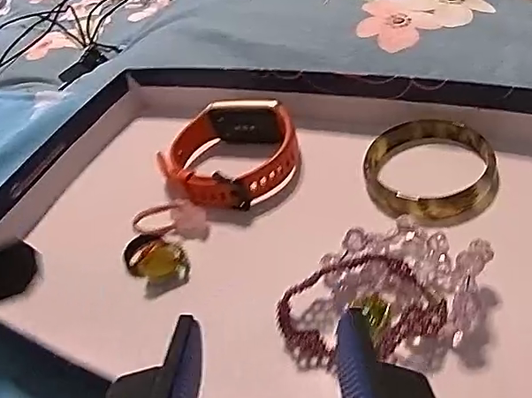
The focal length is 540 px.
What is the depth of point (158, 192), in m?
0.286
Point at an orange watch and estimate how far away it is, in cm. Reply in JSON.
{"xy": [231, 122], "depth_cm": 28.9}
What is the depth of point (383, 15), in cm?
49.0
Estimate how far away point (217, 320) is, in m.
0.214
